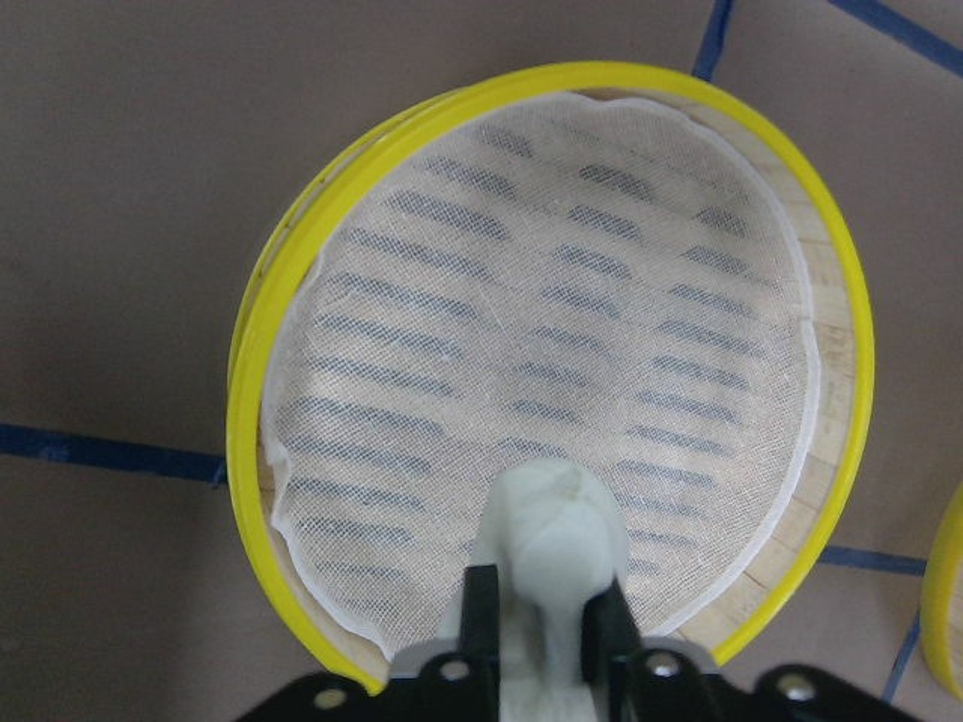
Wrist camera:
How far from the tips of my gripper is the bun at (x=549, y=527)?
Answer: 2.0 centimeters
